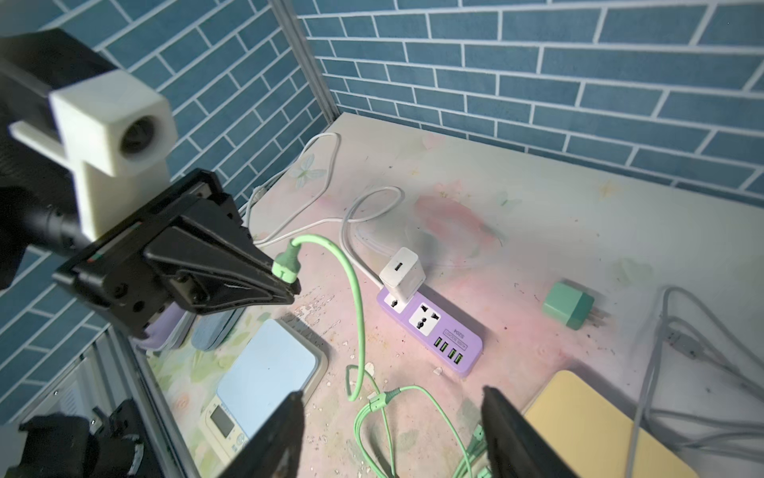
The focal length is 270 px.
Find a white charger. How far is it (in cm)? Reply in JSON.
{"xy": [404, 273], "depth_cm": 35.8}
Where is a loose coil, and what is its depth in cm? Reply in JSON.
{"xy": [378, 402], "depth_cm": 36.0}
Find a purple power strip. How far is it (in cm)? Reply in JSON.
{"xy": [429, 327], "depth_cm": 36.8}
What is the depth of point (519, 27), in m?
0.398
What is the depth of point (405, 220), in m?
0.516
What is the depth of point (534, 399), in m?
0.319
